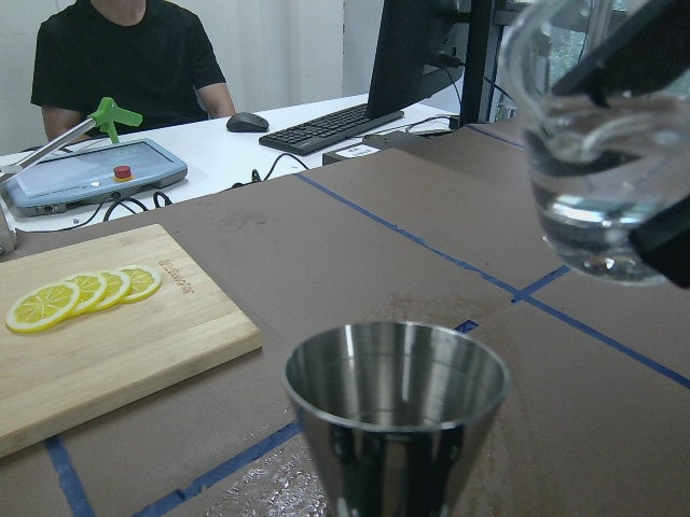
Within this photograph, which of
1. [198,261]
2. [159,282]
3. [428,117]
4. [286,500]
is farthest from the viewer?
[428,117]

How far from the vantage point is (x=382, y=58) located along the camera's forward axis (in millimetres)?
840

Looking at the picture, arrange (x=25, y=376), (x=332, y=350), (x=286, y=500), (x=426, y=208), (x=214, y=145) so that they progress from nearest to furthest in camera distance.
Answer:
(x=332, y=350), (x=286, y=500), (x=25, y=376), (x=426, y=208), (x=214, y=145)

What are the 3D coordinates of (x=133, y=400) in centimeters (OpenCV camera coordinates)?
(-15.2, 9.9, 35.8)

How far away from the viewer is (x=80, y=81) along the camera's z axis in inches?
53.09

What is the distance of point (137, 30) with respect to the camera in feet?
4.520

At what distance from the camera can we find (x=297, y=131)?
3.980 ft

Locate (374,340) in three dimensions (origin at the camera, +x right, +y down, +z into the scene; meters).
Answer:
(0.008, 0.021, 0.134)

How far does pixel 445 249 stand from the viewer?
0.563 meters

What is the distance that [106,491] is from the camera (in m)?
0.298

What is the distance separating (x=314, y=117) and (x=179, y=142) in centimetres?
38.4

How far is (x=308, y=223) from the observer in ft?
2.007

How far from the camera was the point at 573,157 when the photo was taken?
0.094m

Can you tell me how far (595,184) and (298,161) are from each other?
1.024 meters

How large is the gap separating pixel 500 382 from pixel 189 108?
1.564m

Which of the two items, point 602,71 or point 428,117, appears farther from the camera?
point 428,117

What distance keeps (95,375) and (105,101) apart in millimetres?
878

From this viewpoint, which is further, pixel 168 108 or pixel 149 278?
pixel 168 108

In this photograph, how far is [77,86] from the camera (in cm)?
135.4

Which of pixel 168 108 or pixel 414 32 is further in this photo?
pixel 168 108

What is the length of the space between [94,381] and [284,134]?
0.931m

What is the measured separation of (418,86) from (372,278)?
62.8 centimetres

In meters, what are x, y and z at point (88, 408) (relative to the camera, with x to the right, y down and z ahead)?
(-0.175, 0.100, 0.340)
